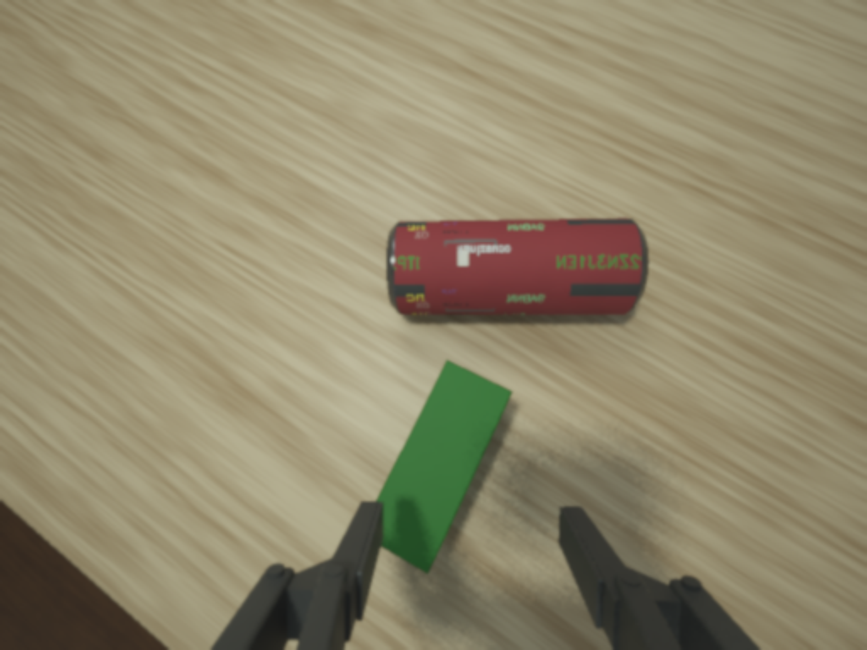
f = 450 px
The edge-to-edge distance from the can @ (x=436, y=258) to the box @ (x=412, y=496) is 0.03 meters.
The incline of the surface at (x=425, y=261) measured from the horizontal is 14°.
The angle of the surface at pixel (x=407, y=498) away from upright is 90°.
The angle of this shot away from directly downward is 15°.
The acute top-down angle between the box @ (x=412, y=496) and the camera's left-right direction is 63°.
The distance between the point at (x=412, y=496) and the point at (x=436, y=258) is 0.12 meters.
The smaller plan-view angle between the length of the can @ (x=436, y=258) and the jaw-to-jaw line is 0°.
